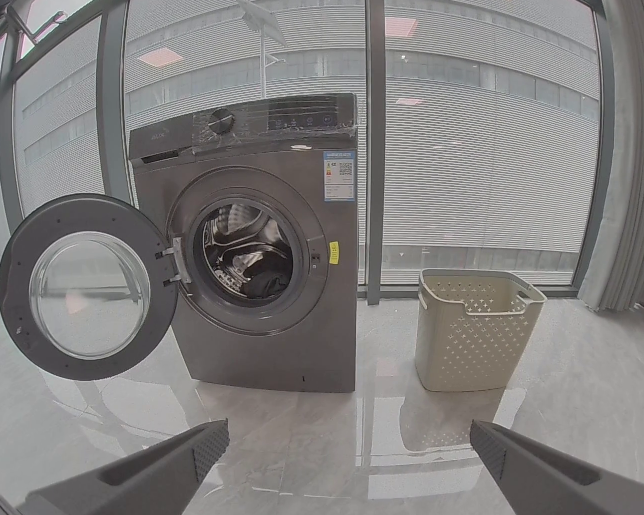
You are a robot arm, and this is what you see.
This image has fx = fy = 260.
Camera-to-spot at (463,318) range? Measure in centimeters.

62.1

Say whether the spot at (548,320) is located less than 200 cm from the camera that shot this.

Yes

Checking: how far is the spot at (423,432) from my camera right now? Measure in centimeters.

58.8

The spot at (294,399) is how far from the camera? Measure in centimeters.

74.9

